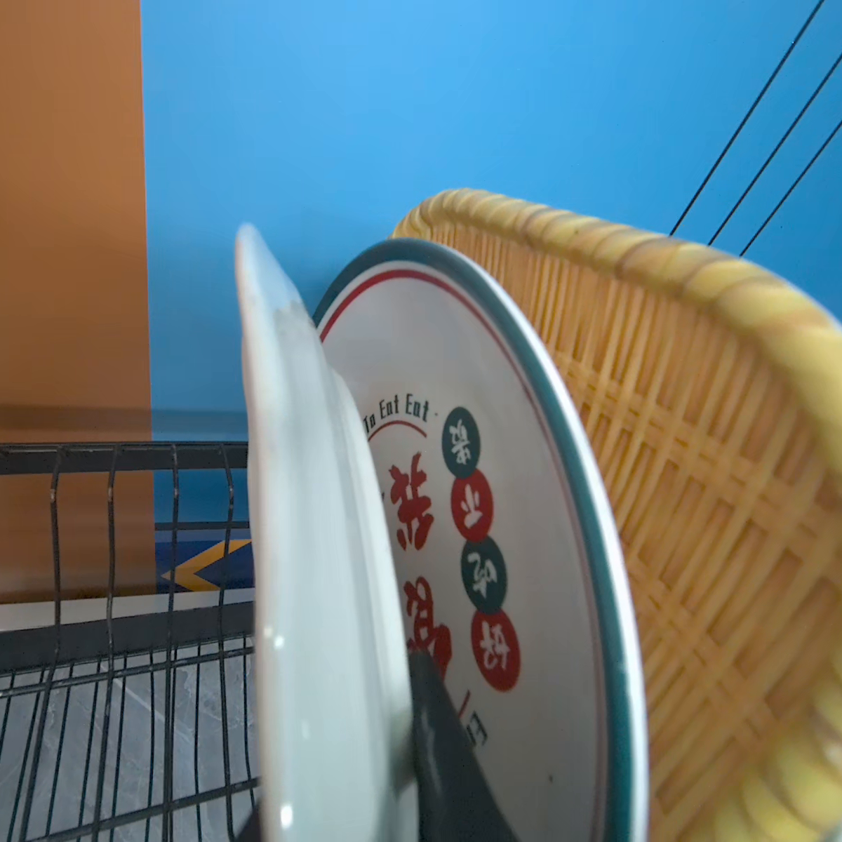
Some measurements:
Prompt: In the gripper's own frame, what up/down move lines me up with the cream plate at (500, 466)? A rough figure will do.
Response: Up 0.03 m

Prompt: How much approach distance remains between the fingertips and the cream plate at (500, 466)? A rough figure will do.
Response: 0.03 m

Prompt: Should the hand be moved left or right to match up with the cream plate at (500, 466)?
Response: Right

